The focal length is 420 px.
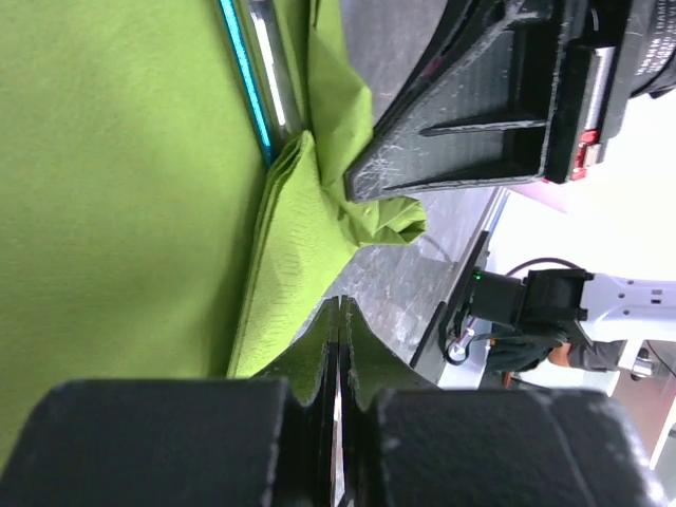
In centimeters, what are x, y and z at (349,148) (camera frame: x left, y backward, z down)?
(-0.2, -15.4, -4.0)

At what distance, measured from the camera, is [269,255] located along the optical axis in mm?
144

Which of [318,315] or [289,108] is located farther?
[289,108]

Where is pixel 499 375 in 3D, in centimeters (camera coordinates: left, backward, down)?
(-40.1, -106.5, 31.1)

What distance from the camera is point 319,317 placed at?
0.398ft

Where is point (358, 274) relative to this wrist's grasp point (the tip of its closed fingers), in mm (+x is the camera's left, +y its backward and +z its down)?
(-10, -93, -8)

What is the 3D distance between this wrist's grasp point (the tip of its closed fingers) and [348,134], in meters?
0.063

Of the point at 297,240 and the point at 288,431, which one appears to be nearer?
the point at 288,431

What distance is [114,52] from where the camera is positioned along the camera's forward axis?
9.4cm

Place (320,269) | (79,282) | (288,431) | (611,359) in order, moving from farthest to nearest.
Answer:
(611,359), (320,269), (79,282), (288,431)

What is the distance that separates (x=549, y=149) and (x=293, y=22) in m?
0.111

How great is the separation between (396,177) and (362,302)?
11.2cm

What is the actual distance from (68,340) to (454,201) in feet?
1.209

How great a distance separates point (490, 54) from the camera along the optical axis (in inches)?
6.06

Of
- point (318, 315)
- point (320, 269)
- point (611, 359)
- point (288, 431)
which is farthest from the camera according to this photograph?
point (611, 359)

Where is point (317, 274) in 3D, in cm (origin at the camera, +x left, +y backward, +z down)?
(1.2, -18.1, 0.8)

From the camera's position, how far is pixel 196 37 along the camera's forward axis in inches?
4.44

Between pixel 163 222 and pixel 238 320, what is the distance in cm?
5.2

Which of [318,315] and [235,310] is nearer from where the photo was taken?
[318,315]

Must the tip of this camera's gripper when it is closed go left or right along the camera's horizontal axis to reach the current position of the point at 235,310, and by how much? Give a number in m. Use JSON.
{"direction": "left", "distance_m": 0.038}

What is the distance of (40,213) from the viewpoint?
8.8 cm

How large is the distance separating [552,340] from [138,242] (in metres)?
0.469

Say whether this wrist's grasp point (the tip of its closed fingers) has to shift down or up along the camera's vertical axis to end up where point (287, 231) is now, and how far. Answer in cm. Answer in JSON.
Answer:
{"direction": "up", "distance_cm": 2.7}

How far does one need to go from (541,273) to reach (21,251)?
50.4 cm

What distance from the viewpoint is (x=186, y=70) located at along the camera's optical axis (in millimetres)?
112

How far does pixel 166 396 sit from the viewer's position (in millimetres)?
33

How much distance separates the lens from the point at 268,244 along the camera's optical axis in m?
0.142
